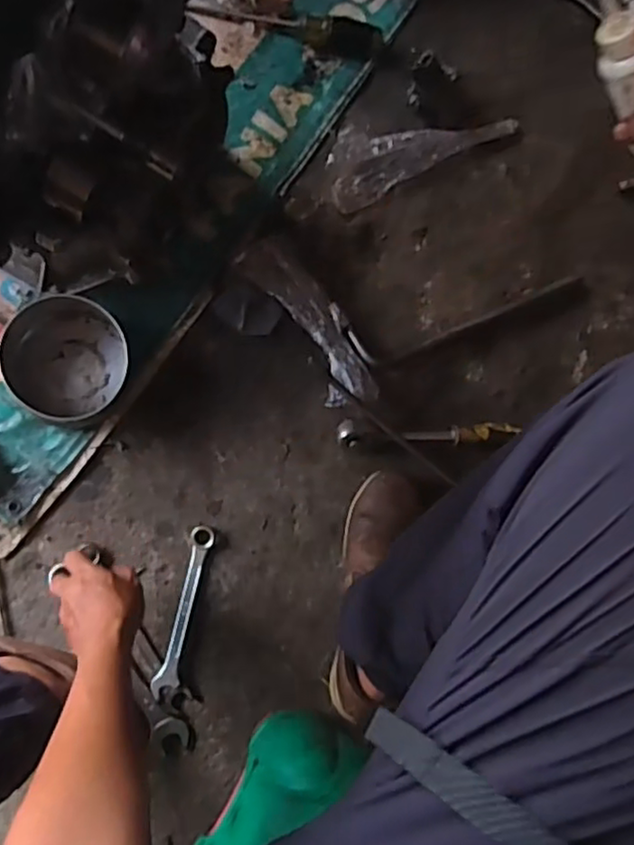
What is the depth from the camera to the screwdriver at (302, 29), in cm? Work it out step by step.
Edge pixels: (186, 10), (383, 39)
Physical size parallel to the image plane: about 25.2 cm
Size in pixels = sqrt((383 - 186)^2 + (39 - 10)^2) = 199 px
Focal length: about 650 px
Depth = focal length * physical size / size in pixels = 650 * 25.2 / 199 = 82.3 cm
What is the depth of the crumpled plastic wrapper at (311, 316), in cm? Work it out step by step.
Edge pixels: (246, 248), (379, 393)
Physical size parallel to the image plane: about 24.6 cm
Size in pixels = sqrt((379 - 246)^2 + (393 - 248)^2) = 197 px
Depth = focal length * physical size / size in pixels = 650 * 24.6 / 197 = 81.2 cm
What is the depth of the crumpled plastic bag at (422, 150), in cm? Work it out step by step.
Edge pixels: (336, 208), (516, 120)
Physical size parallel to the image plane: about 25.8 cm
Size in pixels = sqrt((516 - 336)^2 + (208 - 120)^2) = 200 px
Depth = focal length * physical size / size in pixels = 650 * 25.8 / 200 = 83.8 cm
